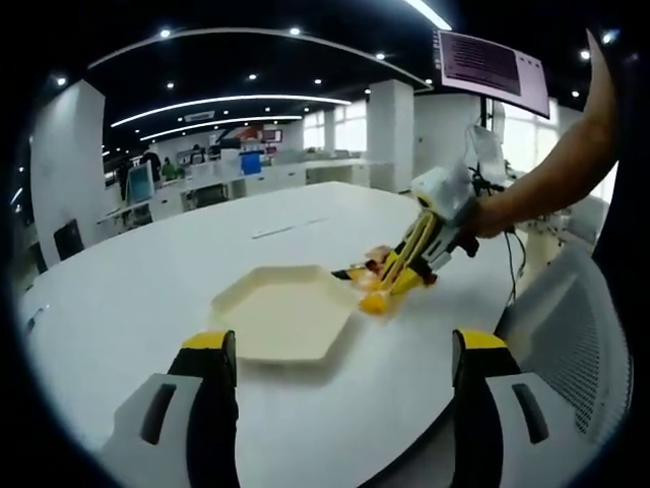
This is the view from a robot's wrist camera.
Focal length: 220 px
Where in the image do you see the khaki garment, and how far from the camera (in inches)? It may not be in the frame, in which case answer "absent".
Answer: absent
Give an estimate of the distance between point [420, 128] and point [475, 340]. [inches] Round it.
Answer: about 217 in
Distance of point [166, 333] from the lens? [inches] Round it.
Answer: about 9 in
